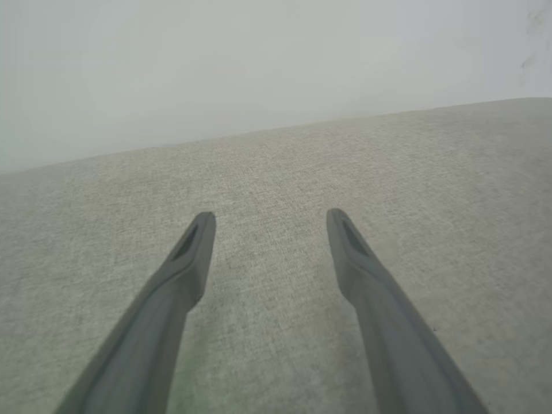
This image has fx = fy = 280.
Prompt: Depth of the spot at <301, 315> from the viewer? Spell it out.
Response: thirteen centimetres

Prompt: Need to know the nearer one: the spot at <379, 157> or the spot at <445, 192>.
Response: the spot at <445, 192>

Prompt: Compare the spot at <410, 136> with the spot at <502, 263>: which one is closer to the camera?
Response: the spot at <502, 263>

